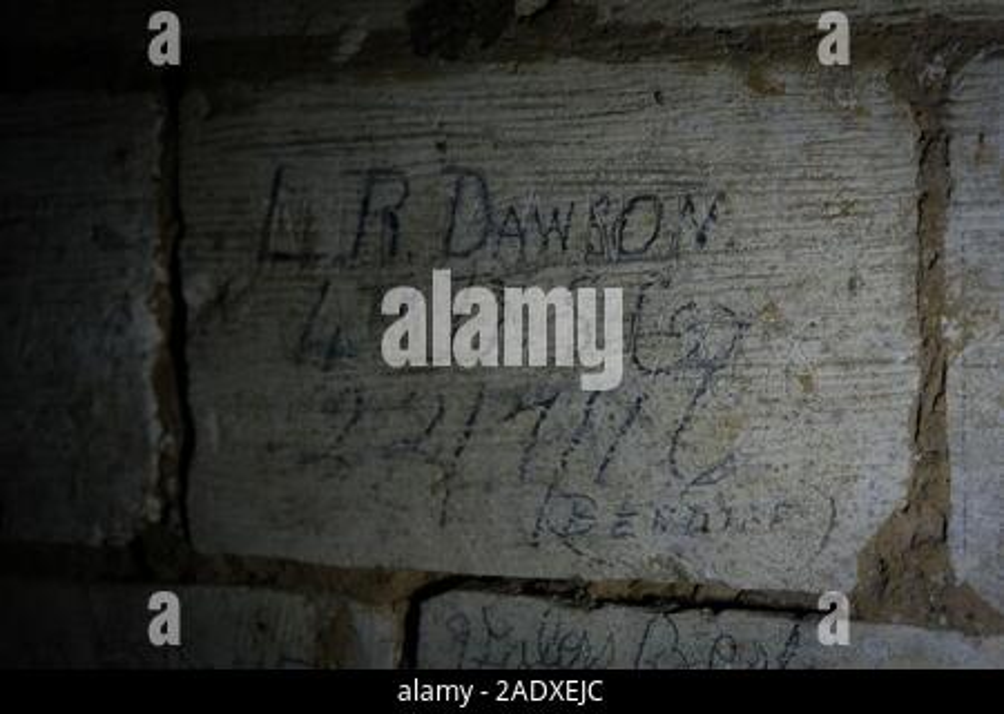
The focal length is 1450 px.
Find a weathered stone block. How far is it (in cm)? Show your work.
Position in the image: (545, 210)
Endpoints: (190, 317), (913, 324)
Size in pixels = √((913 − 190)² + (324 − 317)²) = 723 px
Actual size ≈ 28.0 cm
Depth = focal length × actual size ÷ size in pixels = 1450 × 28.0 ÷ 723 = 56.2 cm
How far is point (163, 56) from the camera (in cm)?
58.6
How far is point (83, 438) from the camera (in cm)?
59.3
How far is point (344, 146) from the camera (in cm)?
57.1
